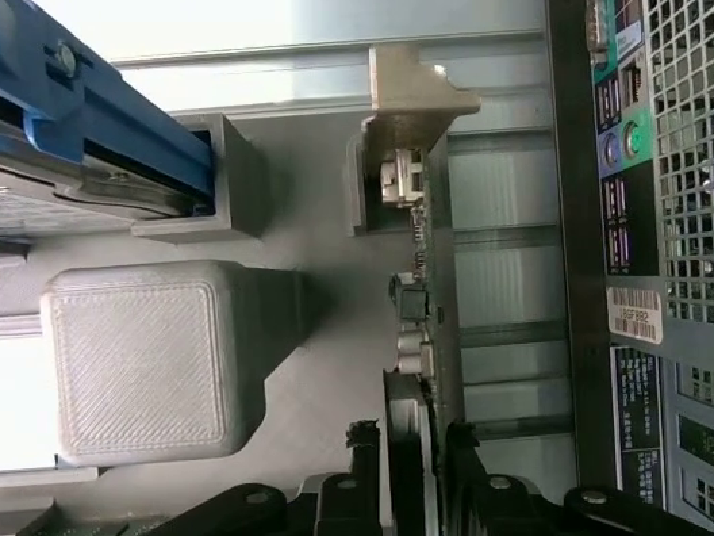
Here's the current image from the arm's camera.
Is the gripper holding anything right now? Yes, it has an upright circuit board with a metal bracket between its black fingers.
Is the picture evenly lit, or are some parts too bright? It's uneven, with a washed-out white patch at the left edge and bright glare along the top.
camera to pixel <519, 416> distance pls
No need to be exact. around 214 millimeters
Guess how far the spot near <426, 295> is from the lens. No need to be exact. around 144 millimeters
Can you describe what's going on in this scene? A black gripper at the bottom is holding an upright circuit board with a metal bracket over a grey surface. To the left are a pale, rounded block with a textured top and a blue part resting in a grey holder. On the right is the back of a computer, with colourful ports, a metal grille and a barcode sticker.
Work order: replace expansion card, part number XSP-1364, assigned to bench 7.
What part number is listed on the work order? XSP-1364
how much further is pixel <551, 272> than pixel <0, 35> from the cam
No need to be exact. around 139 millimeters
